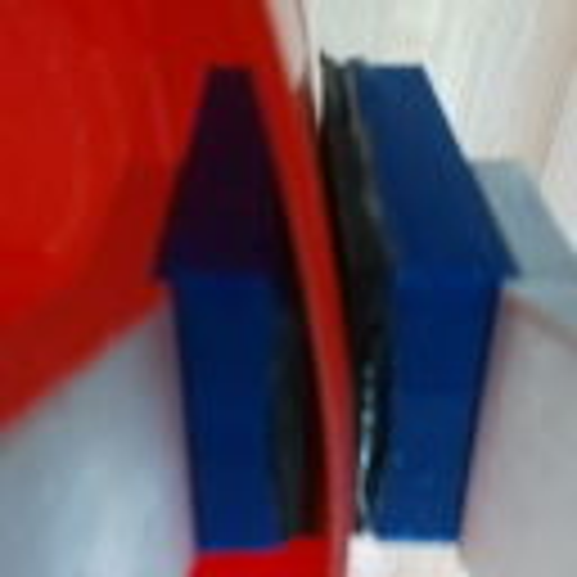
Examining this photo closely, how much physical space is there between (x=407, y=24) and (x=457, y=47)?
0.04 metres

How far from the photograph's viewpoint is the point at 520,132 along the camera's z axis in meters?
0.40

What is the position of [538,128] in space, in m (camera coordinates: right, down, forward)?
(0.178, -0.085, 0.401)

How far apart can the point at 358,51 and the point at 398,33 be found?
0.092ft

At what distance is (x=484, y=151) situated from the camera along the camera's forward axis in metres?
0.41

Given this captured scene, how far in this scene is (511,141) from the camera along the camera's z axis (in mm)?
403

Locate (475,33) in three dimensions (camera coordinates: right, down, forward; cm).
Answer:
(12.5, -12.7, 37.7)

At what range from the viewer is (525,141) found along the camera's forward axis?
1.325 feet

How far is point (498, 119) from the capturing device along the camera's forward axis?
39.7cm

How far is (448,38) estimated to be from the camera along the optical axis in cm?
37.7

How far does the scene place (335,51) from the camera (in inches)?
14.90

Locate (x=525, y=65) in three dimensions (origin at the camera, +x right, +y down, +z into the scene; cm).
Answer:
(16.2, -11.4, 38.5)

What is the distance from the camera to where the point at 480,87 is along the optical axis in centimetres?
38.9

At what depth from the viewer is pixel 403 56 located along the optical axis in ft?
1.25
